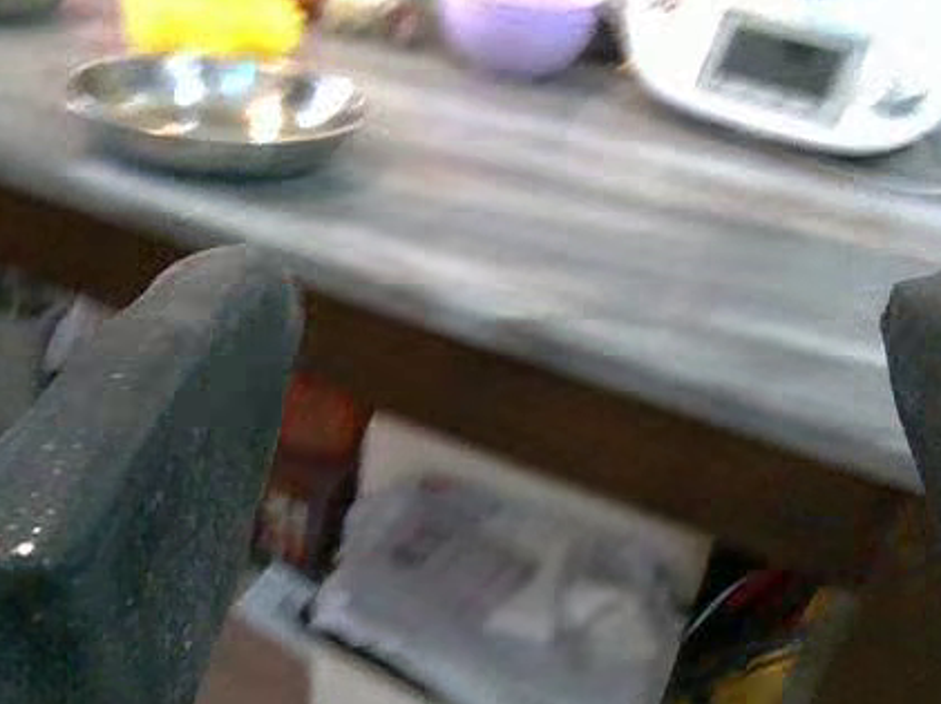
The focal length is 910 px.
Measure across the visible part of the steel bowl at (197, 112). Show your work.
Actual size ~ 14.3 cm
Endpoints: (67, 103), (359, 125)
Size in the image = sqrt((359 - 67)**2 + (125 - 103)**2) = 293 px
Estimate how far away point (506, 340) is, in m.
0.385
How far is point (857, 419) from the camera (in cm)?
35.6
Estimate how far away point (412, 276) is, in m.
0.399
